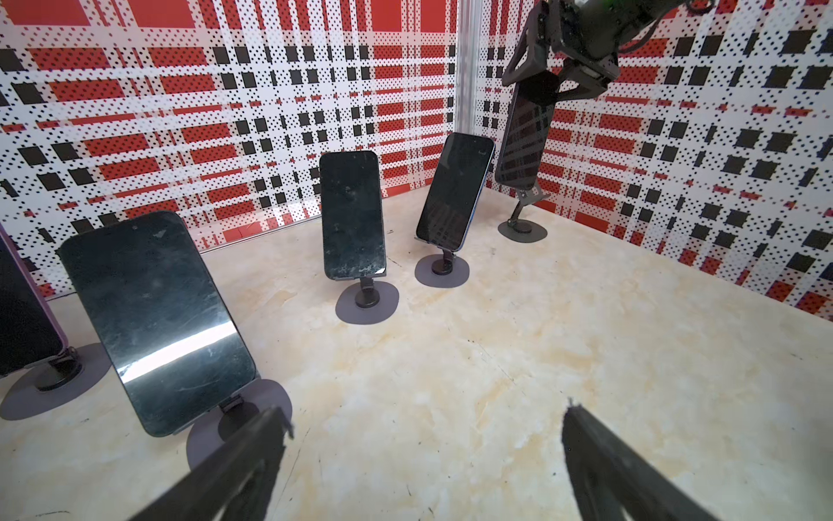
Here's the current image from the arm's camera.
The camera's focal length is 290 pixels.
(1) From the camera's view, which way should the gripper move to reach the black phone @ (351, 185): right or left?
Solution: Left
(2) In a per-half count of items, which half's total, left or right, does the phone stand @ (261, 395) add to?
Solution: Left
